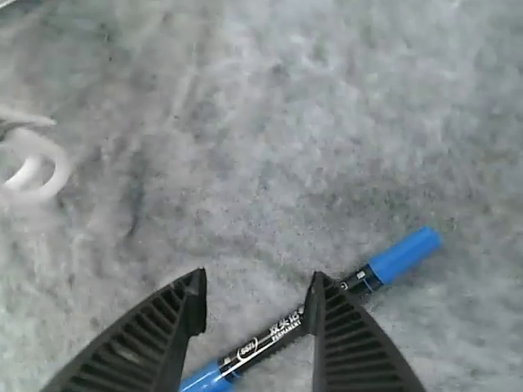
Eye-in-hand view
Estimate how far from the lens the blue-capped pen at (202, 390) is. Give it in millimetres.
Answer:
184 mm.
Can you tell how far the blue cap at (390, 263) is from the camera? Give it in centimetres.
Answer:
15.8 cm.
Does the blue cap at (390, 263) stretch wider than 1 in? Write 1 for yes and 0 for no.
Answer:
0
